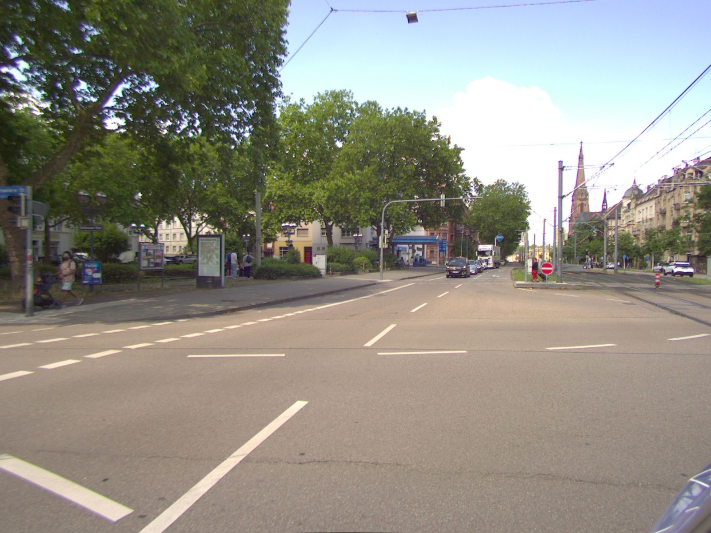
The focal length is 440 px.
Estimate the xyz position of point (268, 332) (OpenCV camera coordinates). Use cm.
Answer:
(-180, 131, 911)

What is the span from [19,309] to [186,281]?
35.3 ft

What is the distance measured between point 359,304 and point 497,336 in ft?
23.7

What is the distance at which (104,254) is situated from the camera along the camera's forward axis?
116 feet

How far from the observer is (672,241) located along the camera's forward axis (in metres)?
63.7

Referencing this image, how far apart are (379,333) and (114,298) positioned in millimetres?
11396

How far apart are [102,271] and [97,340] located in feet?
48.8

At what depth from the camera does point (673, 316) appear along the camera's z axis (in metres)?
11.7

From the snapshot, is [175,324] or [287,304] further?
[287,304]

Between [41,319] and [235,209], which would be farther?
[235,209]

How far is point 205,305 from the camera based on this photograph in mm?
13863

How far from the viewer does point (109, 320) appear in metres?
11.2

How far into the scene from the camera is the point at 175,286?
70.5 ft

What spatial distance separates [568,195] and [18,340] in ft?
94.5

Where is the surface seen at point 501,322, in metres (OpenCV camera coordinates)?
(3.47, 1.29, 10.57)

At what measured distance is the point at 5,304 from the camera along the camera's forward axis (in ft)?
47.1

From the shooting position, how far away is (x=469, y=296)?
1832 centimetres

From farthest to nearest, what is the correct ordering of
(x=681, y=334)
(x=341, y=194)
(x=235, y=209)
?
(x=235, y=209) > (x=341, y=194) > (x=681, y=334)

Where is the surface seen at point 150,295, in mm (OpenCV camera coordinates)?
(-7686, 1048, 16448)

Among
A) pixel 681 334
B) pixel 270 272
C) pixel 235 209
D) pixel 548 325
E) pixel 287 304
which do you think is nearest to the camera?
pixel 681 334

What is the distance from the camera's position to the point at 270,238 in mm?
69221

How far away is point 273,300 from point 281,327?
6489 millimetres

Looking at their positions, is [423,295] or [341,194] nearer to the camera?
[423,295]
